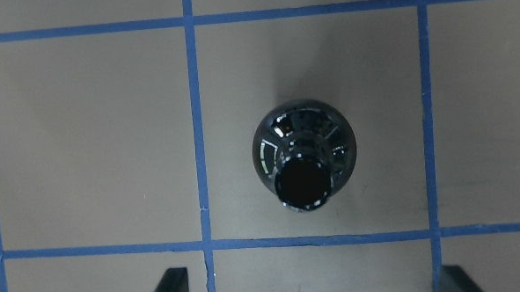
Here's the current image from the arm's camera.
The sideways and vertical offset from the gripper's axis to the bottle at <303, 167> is 0 cm to the left and 4 cm up.
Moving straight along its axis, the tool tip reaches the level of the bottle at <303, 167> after 2 cm.
